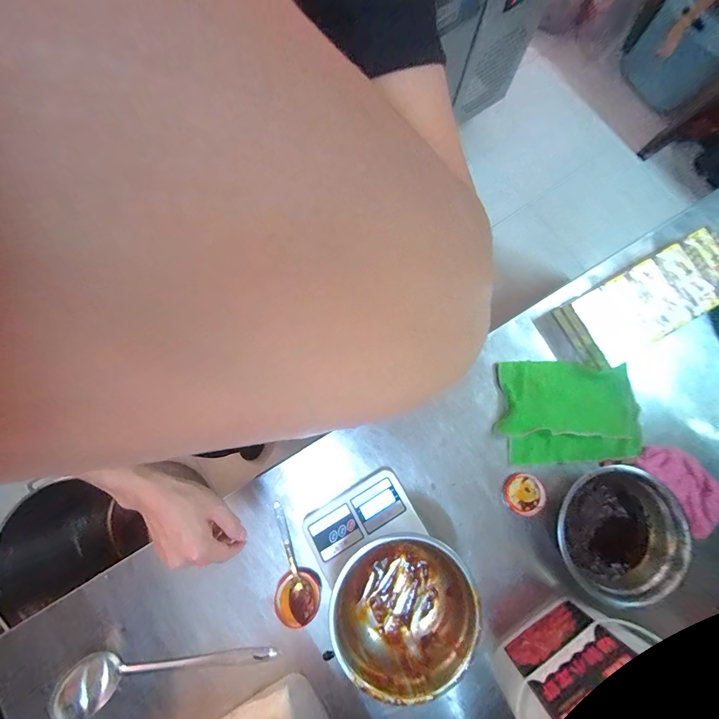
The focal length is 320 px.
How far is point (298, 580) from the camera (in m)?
0.454
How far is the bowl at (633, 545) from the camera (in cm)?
46.1
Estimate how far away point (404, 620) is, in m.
0.390
